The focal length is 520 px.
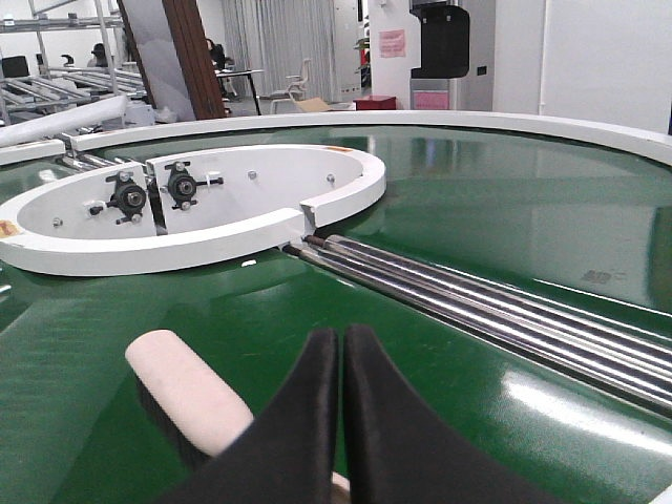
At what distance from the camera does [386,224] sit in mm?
757

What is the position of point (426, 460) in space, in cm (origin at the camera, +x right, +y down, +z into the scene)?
(1.1, 2.9, 6.7)

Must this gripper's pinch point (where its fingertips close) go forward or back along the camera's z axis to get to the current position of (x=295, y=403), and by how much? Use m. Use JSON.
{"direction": "back", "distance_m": 0.037}

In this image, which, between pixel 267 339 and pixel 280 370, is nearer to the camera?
pixel 280 370

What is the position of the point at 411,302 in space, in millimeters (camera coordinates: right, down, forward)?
(74, 70, 524)

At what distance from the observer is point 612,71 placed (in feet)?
10.402

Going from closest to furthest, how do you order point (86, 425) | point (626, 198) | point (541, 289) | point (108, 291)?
point (86, 425) < point (541, 289) < point (108, 291) < point (626, 198)

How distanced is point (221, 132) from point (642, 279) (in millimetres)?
1386

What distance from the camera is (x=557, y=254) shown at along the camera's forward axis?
613 mm

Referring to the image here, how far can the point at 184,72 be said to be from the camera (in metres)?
2.011

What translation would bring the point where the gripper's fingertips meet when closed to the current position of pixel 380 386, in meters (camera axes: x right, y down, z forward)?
(0.007, -0.004, -0.032)

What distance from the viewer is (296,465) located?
0.217ft

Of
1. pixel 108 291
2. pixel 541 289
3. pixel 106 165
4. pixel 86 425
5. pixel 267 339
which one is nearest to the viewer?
pixel 86 425

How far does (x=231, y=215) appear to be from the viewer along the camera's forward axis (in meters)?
1.182

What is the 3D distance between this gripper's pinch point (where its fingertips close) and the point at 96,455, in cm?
31.1

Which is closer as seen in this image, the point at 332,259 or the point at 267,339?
the point at 267,339

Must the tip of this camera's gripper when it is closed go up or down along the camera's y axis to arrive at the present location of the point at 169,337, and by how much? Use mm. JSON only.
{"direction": "down", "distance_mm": 47}

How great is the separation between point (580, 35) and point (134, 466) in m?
3.609

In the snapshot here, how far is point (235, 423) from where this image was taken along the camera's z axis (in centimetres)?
29.1

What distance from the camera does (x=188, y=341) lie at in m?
0.483

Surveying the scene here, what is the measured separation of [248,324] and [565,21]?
3.467 m

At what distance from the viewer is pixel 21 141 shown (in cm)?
176.3

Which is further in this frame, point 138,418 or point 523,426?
point 138,418

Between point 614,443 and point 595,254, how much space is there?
31.8 cm

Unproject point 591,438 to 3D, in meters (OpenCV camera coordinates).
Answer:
(0.164, 0.132, 0.337)

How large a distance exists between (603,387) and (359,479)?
0.361m

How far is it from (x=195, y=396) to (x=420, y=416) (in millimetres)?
269
